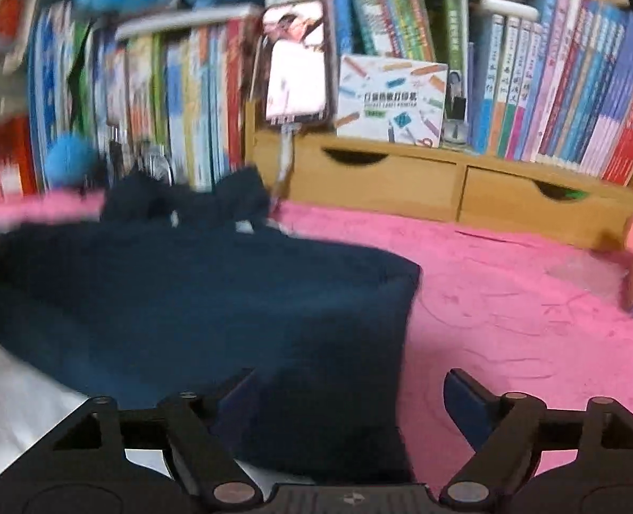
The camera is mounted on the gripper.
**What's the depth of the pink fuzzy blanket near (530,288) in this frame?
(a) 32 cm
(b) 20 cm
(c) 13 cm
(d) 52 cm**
a

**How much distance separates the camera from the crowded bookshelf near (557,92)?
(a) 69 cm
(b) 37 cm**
b

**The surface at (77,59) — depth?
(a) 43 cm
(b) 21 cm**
a

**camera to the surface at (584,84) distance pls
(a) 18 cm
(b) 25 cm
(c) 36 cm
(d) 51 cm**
c

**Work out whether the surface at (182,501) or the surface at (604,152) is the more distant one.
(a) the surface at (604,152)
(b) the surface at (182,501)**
a

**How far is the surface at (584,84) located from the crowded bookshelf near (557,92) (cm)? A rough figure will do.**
4 cm

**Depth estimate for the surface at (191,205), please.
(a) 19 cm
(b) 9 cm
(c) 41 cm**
c

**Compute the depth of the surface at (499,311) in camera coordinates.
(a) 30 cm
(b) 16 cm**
a

